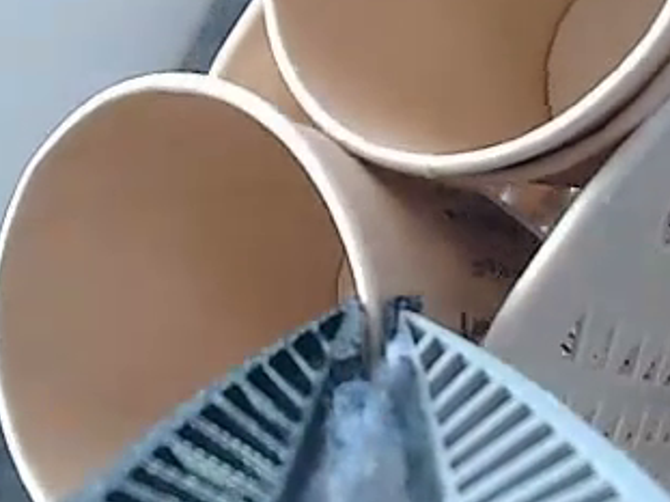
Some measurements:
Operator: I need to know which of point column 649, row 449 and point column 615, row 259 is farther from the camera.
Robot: Point column 649, row 449
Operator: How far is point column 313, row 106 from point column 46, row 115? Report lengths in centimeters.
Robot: 28.4 cm
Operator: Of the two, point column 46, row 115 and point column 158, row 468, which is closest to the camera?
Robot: Point column 158, row 468
